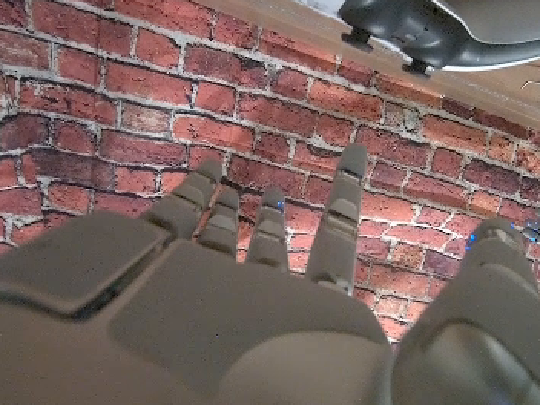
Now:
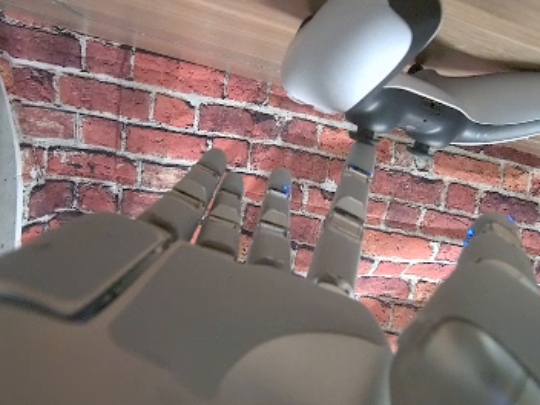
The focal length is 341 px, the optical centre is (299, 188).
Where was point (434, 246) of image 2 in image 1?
[416, 208]
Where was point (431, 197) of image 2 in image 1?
[417, 160]
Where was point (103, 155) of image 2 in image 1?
[81, 91]
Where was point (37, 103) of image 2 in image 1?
[7, 27]
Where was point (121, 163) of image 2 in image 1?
[100, 101]
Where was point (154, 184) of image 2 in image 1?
[135, 126]
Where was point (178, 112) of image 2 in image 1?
[162, 51]
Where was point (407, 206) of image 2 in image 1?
[393, 167]
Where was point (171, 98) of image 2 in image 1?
[154, 35]
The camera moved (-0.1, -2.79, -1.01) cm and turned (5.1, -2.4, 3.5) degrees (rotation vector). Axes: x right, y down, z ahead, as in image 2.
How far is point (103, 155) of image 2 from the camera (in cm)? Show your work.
Match in image 1: (81, 91)
Lens distortion: small, but non-square pixels can throw off triangulation
Depth ≈ 74.4 cm
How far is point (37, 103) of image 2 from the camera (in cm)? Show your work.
Match in image 1: (7, 27)
Lens distortion: small, but non-square pixels can throw off triangulation
Depth ≈ 69.5 cm
